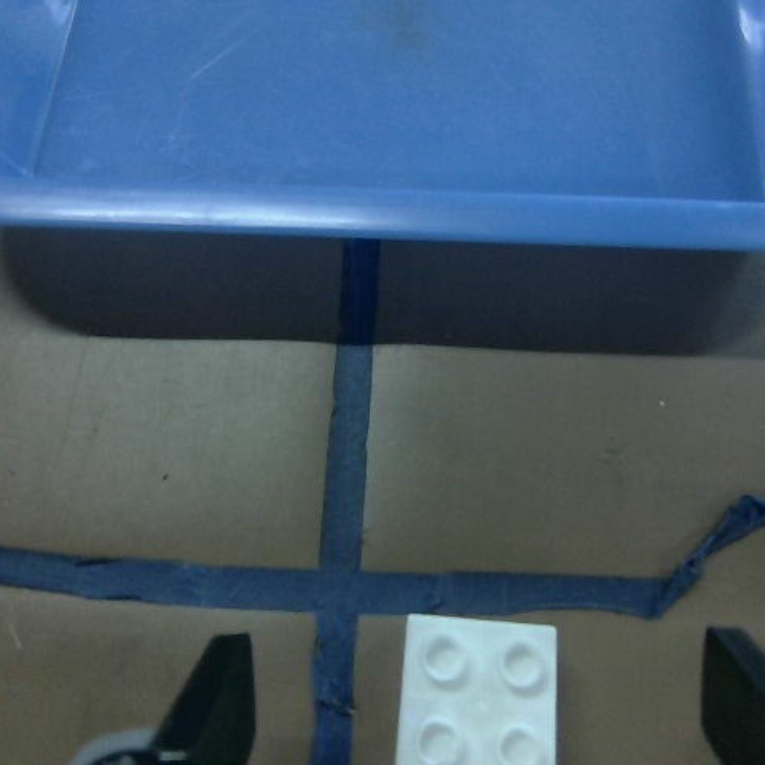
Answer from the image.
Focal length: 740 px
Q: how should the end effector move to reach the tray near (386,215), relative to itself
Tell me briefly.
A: Estimate: 2.0cm left, 9.5cm up and 2.7cm forward.
